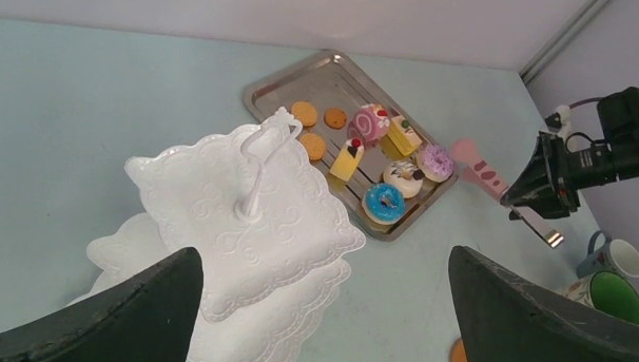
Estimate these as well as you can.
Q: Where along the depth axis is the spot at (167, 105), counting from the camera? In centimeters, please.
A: In camera coordinates, the spot at (167, 105) has a depth of 72 centimeters.
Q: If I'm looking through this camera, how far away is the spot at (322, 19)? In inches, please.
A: The distance from the camera to the spot at (322, 19) is 33 inches.
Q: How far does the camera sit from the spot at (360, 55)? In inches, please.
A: The estimated depth of the spot at (360, 55) from the camera is 37 inches.
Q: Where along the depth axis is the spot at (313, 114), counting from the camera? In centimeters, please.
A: From where the picture was taken, the spot at (313, 114) is about 80 centimeters away.
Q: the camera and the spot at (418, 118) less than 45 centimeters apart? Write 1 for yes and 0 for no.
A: 0
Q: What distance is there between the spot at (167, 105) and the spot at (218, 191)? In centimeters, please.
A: Measured point to point, the spot at (167, 105) and the spot at (218, 191) are 40 centimeters apart.
